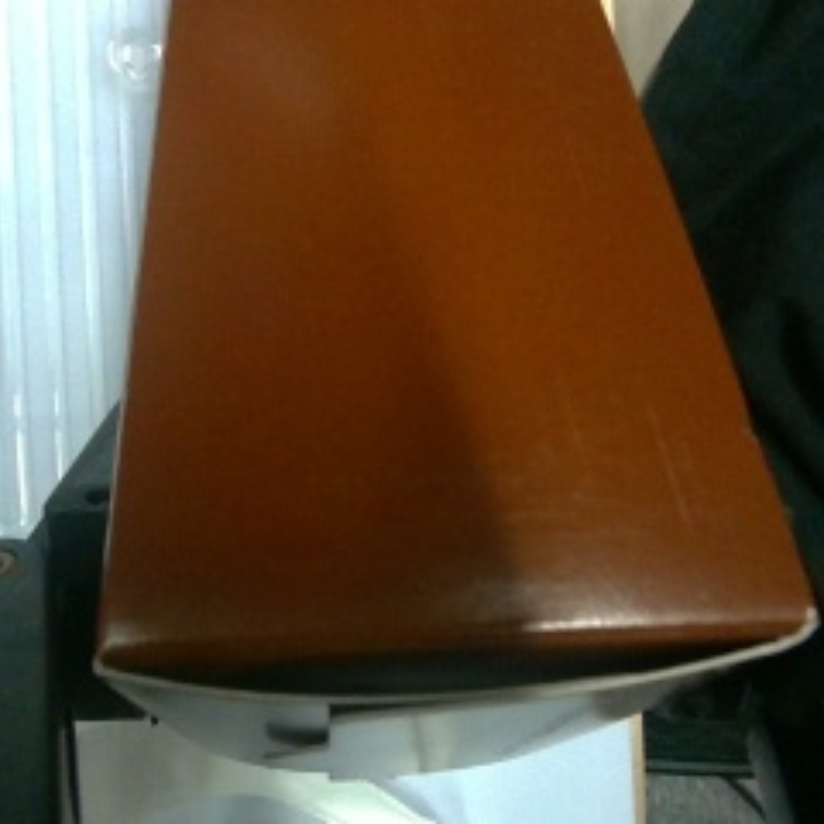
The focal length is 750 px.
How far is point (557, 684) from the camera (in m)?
0.067
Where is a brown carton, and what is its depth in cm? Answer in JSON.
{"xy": [410, 345], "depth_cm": 7.5}
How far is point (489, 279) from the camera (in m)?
0.078
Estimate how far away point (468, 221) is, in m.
0.081
